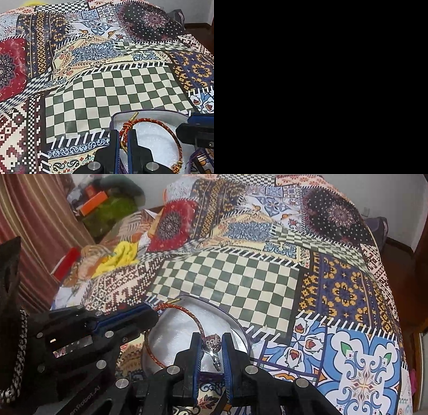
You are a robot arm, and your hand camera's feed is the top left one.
- Which is farther away in this picture, the patchwork bedspread at (118,88) or the point at (210,3)?
A. the point at (210,3)
B. the patchwork bedspread at (118,88)
- A
- Which is farther away in this picture, the point at (19,160) or the point at (84,55)?
A. the point at (84,55)
B. the point at (19,160)
- A
- Which is farther away in this picture, the point at (83,32) or the point at (210,13)?
A. the point at (210,13)
B. the point at (83,32)
- A
- Which is farther away in this picture, the point at (202,43) or the point at (143,78)?
A. the point at (202,43)
B. the point at (143,78)
- A
- How far from the patchwork bedspread at (118,88) is the point at (143,78)?
A. 8.1 cm
B. 2.3 cm
C. 4.3 cm
- C
- What's the as-the-crow-flies distance from the point at (84,55) to the point at (210,13)?
A. 136.6 cm
B. 215.1 cm
- B
